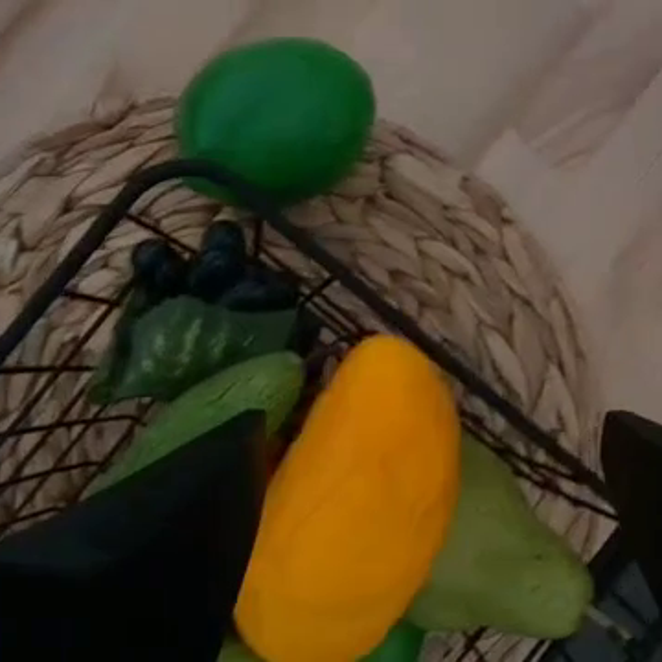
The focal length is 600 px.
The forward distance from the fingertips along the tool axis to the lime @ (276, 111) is 153 mm.
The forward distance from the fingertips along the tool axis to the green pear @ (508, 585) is 67 mm.
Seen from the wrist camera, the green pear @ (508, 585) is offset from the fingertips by 31 mm right.
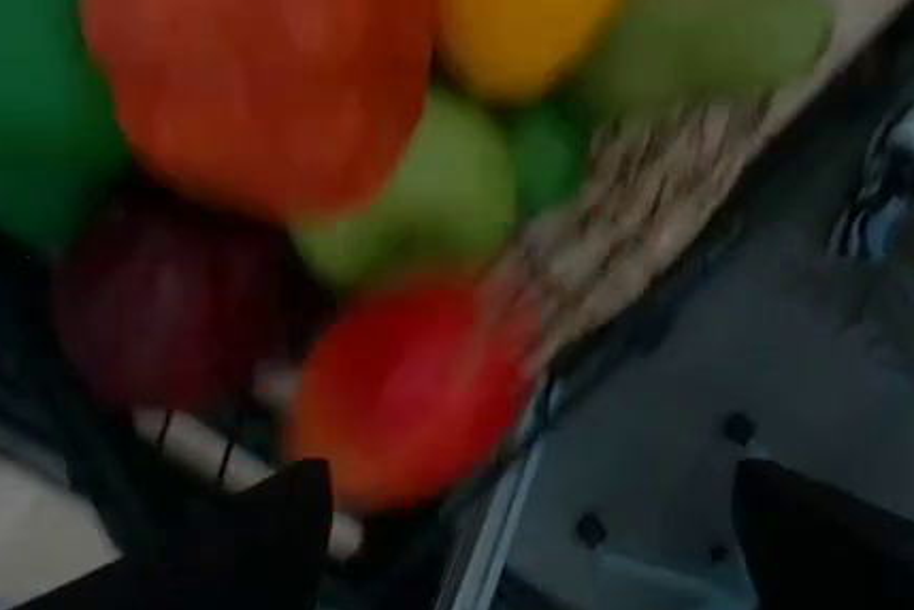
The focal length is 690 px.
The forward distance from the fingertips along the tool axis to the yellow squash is 93 mm.
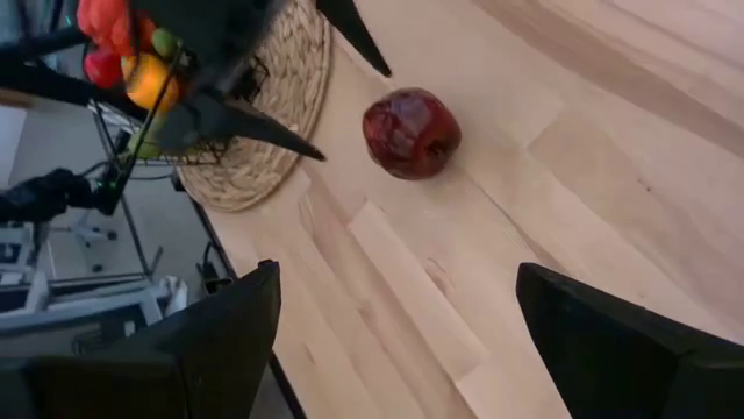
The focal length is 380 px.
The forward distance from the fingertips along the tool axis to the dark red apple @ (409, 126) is 208 mm.
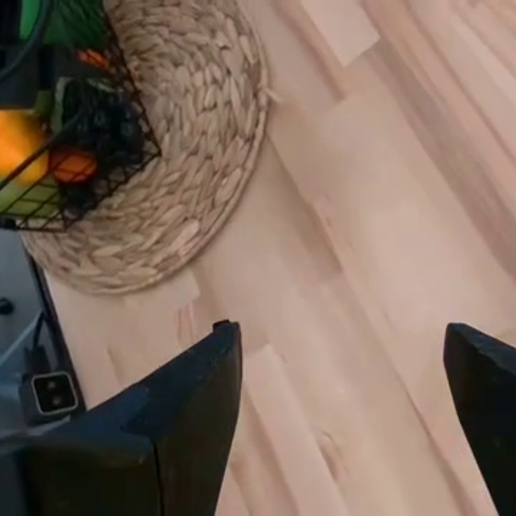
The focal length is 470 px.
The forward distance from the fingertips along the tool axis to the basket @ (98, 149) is 368 mm.
